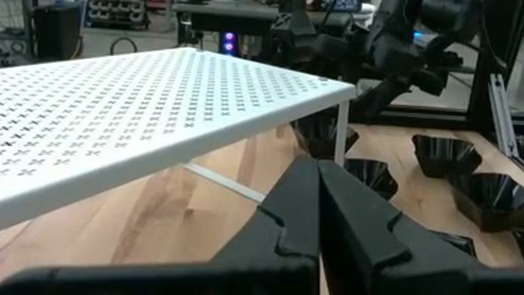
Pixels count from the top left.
### Looking at the image, how far left or right of the fingertips is the white rack at (94, 118)? Report lengths in inches. No need to be exact.
5 to the left

### Please estimate how far the white rack at (94, 118) lies ahead of the gripper tips along its pointing axis. Report lengths in inches. No need to be exact. Leave out the unit.
6

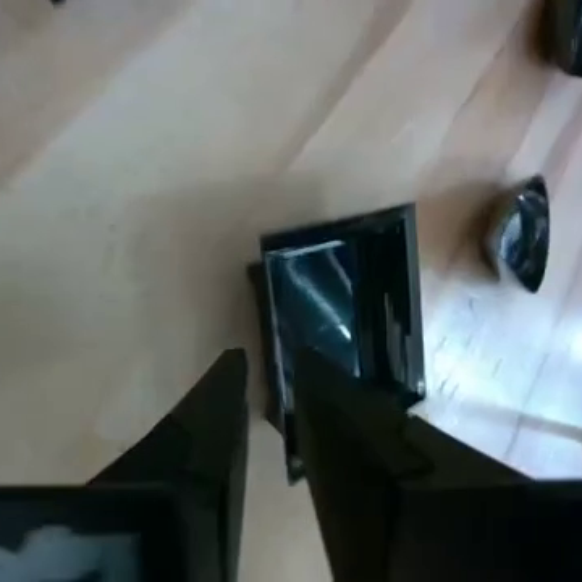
### Looking at the image, how far left or right of the fingertips is the square plate at (353, 316)? Report lengths in inches. No need to be exact.
1 to the right

